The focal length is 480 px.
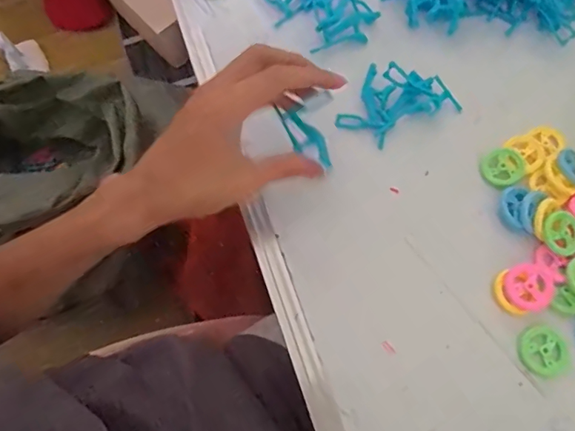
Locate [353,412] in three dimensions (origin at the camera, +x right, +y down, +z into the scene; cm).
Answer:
(4.2, 12.3, 31.7)

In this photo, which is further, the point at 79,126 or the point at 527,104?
the point at 79,126

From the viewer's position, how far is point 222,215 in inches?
13.19

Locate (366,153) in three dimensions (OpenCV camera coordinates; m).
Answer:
(0.060, -0.047, 0.361)

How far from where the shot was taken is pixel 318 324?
1.090 feet

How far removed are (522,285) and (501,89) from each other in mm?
159

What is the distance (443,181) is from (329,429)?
0.606 feet

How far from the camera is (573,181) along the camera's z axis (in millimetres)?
332

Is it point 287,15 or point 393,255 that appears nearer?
point 393,255

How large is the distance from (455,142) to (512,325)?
13.6 centimetres

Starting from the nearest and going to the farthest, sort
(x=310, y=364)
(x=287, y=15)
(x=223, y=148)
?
(x=223, y=148), (x=310, y=364), (x=287, y=15)

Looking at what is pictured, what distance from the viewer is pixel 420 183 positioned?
0.35 m

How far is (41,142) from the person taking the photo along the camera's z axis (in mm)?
823

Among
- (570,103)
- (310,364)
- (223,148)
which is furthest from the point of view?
(570,103)

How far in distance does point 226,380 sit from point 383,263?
13.3 centimetres

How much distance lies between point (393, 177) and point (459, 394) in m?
0.15

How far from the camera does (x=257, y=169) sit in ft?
1.01

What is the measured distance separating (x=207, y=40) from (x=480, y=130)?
0.24 metres

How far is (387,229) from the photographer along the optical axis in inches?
13.53

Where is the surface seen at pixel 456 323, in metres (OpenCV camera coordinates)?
(0.113, 0.072, 0.324)

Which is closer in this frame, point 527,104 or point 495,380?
point 495,380

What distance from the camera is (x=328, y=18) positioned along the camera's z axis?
39.0cm

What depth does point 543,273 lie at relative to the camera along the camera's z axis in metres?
0.32
